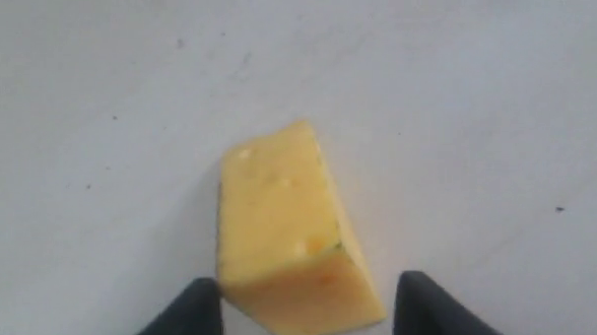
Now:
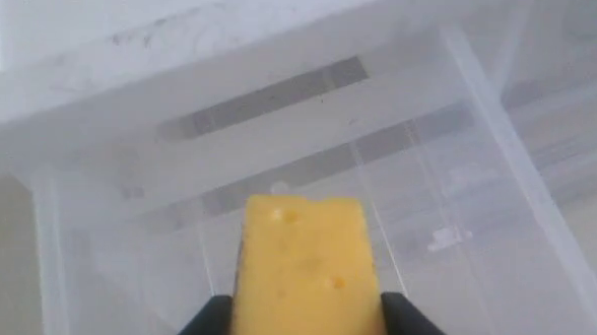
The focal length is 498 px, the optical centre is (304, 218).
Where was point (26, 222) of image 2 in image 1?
out of view
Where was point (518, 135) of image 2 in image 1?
out of view
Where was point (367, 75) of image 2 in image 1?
out of view
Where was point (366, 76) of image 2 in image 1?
out of view
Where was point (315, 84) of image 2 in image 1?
out of view
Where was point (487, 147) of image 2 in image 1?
out of view
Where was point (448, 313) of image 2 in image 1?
out of view
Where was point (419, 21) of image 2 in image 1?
out of view
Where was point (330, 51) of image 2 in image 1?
out of view
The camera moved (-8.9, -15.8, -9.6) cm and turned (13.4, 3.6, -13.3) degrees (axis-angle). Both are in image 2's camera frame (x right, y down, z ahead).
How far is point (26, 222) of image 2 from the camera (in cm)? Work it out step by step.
Same point in image 1: out of view, so can't triangulate
Depth ≈ 41.5 cm
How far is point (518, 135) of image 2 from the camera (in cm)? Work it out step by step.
Same point in image 1: out of view, so can't triangulate
Depth ≈ 25.8 cm
